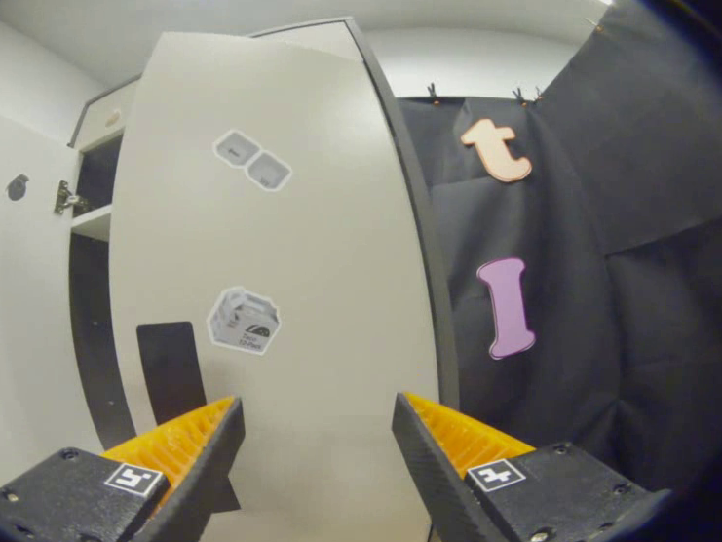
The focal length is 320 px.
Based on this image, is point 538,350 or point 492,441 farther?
point 538,350

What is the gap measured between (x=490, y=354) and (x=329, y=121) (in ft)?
2.542

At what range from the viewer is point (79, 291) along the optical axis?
327mm

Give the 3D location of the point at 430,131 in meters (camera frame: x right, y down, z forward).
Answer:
(0.249, -0.524, 0.933)

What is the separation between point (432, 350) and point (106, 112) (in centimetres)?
63.1

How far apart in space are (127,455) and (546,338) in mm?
985

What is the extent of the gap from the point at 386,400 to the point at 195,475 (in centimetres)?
19.8

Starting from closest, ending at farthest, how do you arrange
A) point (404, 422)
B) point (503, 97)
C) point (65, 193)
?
point (404, 422) → point (65, 193) → point (503, 97)

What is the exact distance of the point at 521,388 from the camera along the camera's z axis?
0.785 metres

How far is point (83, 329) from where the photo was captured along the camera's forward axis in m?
0.322

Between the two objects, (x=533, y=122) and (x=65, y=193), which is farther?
(x=533, y=122)

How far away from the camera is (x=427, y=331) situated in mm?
279

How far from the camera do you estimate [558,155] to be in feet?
2.811

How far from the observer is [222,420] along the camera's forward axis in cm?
11.7

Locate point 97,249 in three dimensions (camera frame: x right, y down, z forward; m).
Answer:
(-0.435, -0.045, 0.384)

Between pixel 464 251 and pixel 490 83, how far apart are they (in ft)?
2.785

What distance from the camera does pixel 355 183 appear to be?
274mm

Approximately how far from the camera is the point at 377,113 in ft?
1.006

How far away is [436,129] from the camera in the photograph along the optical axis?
3.067ft

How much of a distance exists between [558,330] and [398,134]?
0.835m

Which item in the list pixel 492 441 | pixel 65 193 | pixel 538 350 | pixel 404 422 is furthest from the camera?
pixel 538 350

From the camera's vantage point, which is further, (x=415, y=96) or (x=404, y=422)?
(x=415, y=96)

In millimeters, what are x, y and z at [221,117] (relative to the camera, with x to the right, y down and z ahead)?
(-116, -156, 224)
